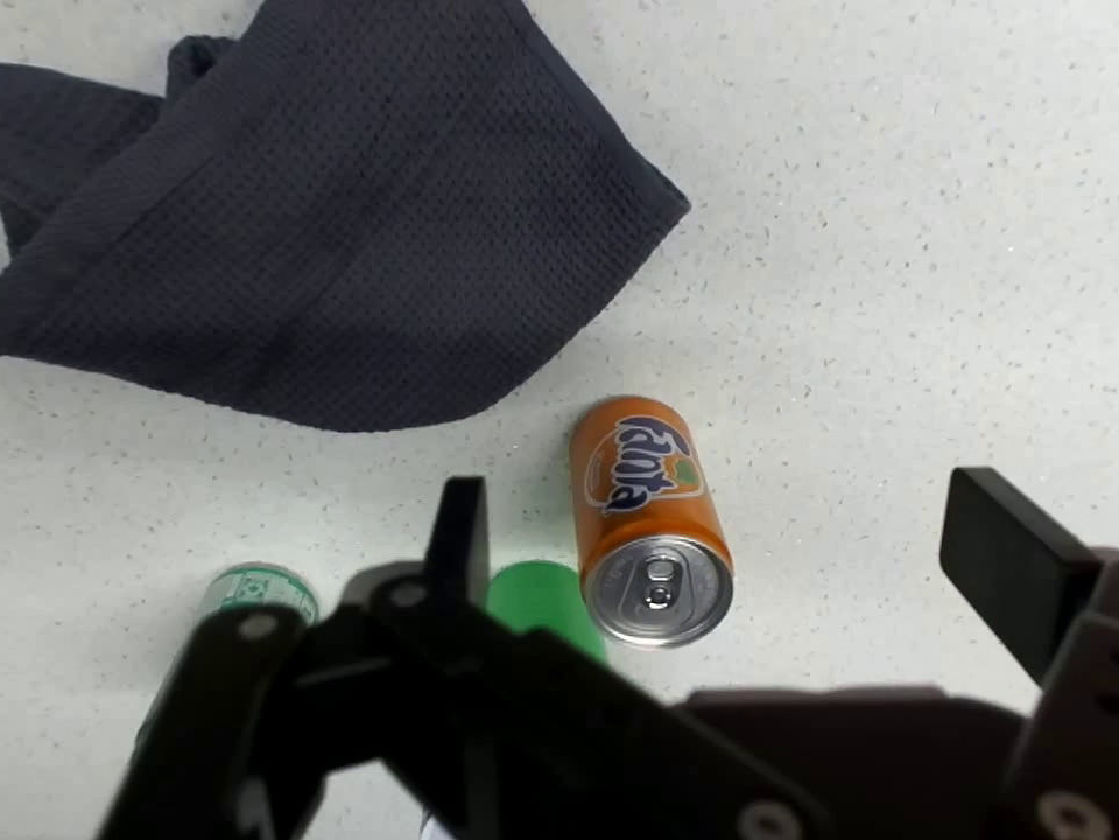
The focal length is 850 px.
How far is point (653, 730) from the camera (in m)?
0.083
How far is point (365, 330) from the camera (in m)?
0.319
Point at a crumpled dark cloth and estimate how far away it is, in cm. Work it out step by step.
Position in the image: (326, 233)
Edges: (0, 216), (683, 216)
Apparent size = 683 - 0 = 683 px
True size ≈ 25.2 cm
Distance = focal length · true size / apparent size = 850 · 25.2 / 683 = 31.4 cm
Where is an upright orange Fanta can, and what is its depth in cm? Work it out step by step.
Position in the image: (637, 480)
Edges: (576, 528), (715, 515)
Apparent size = √((715 - 576)² + (528 - 515)²) = 140 px
True size ≈ 5.2 cm
Distance = focal length · true size / apparent size = 850 · 5.2 / 140 = 31.6 cm
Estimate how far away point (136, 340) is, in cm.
30.4
